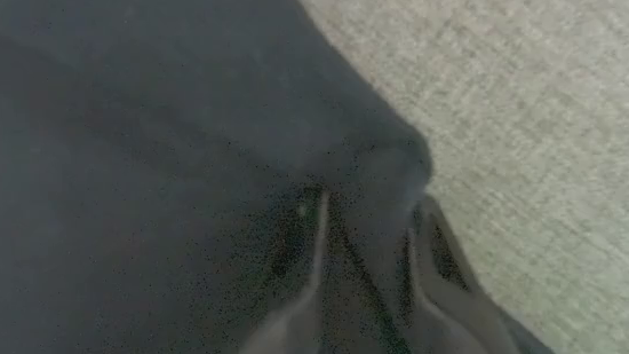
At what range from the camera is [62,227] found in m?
0.09

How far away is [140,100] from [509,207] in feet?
0.21

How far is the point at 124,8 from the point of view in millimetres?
88

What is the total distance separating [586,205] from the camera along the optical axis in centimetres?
9.5

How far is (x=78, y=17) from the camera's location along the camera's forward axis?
8.9cm

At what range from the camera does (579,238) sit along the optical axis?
0.10 meters

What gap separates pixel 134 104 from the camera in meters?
0.09

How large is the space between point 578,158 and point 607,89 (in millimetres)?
13

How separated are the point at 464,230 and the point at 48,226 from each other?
68 millimetres

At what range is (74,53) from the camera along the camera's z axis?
90mm

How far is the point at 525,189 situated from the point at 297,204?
3.8 centimetres

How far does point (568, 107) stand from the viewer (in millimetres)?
92

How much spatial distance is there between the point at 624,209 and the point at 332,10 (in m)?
0.06

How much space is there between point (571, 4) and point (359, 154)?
0.04 metres

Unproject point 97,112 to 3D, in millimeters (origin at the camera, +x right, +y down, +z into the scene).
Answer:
(-35, -10, 93)

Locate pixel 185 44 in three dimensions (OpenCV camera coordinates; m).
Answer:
(-0.020, -0.021, 0.089)

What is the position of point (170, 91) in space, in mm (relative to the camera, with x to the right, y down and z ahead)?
(-23, -14, 91)

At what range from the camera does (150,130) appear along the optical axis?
93 millimetres
